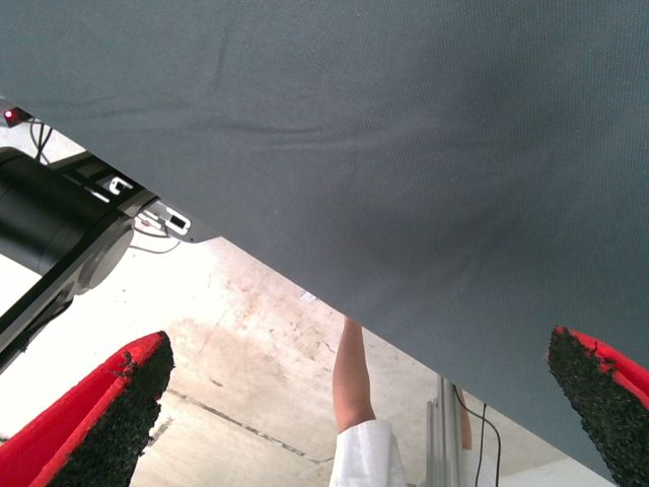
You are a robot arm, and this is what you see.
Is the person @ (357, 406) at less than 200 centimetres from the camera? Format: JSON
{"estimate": true}
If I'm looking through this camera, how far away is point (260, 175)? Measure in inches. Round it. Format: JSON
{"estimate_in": 8}
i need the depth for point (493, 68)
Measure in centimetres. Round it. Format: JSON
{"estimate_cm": 15}
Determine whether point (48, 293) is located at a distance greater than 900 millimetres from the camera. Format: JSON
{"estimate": false}
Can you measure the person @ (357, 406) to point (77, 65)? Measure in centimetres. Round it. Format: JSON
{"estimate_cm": 98}
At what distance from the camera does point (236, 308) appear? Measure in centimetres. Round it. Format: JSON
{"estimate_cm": 167}
